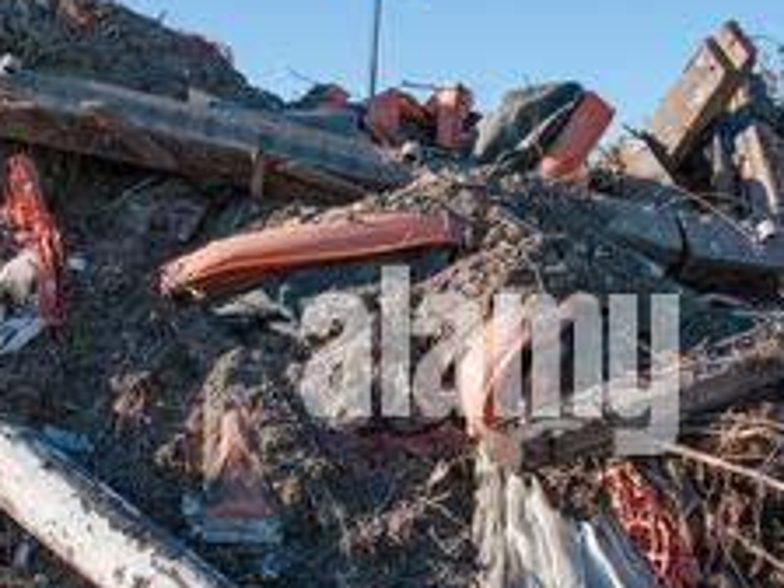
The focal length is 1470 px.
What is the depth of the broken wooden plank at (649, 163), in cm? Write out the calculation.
Endpoints: (620, 141), (675, 183)
True size ≈ 40.8 cm
Apparent size = √((675 - 620)² + (183 - 141)²) = 69 px
Depth = focal length · true size / apparent size = 1470 · 40.8 / 69 = 869.2 cm
